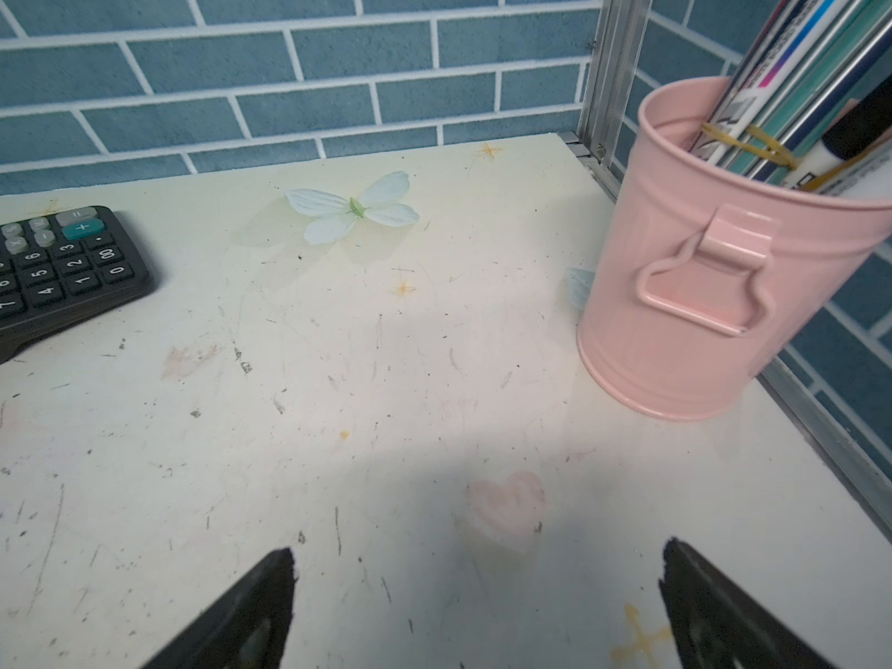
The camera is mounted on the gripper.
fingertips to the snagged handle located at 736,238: 12.8 cm
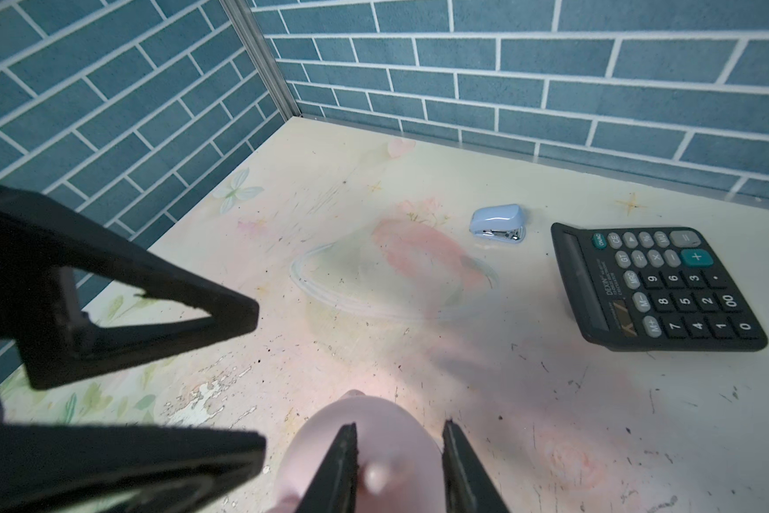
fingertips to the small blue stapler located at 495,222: 29.0 cm
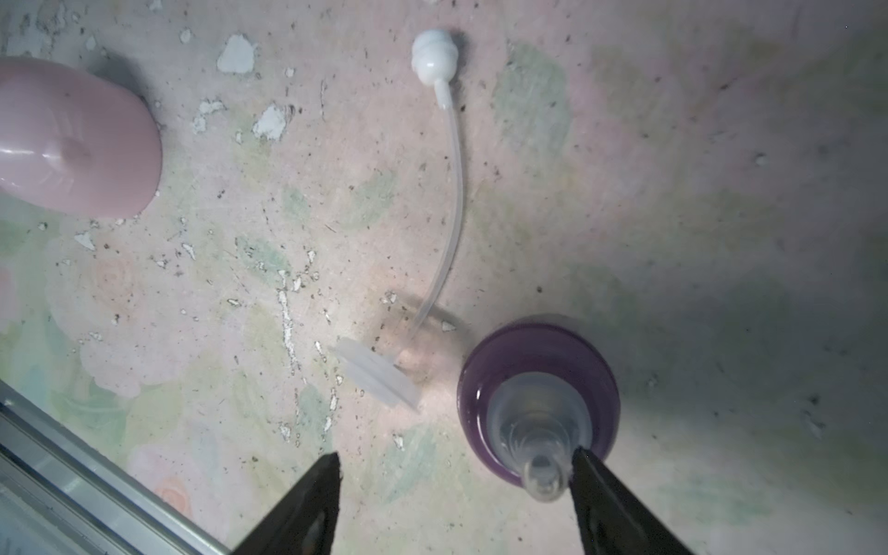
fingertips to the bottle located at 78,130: 20.8 cm
